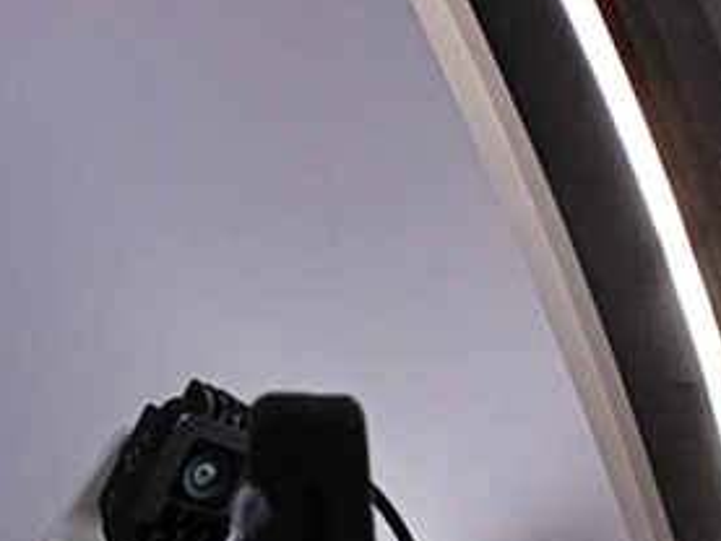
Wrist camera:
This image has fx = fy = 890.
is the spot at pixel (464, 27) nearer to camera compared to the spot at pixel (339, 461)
No.

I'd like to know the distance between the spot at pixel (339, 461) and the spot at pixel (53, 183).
About 69.8 cm.

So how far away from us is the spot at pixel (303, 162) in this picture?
About 83.1 cm.

